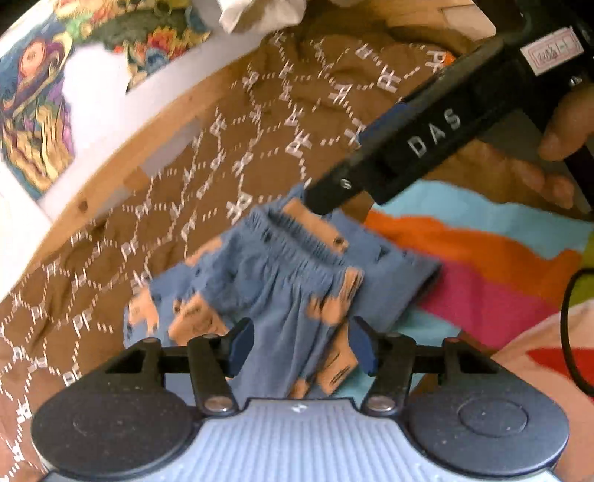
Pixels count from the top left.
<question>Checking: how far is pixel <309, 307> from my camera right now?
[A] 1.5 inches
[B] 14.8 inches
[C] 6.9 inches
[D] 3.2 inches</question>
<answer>C</answer>
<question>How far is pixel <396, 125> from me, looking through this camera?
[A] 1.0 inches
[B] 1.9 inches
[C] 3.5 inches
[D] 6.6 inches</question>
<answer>C</answer>
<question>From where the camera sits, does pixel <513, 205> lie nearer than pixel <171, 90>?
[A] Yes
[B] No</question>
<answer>A</answer>
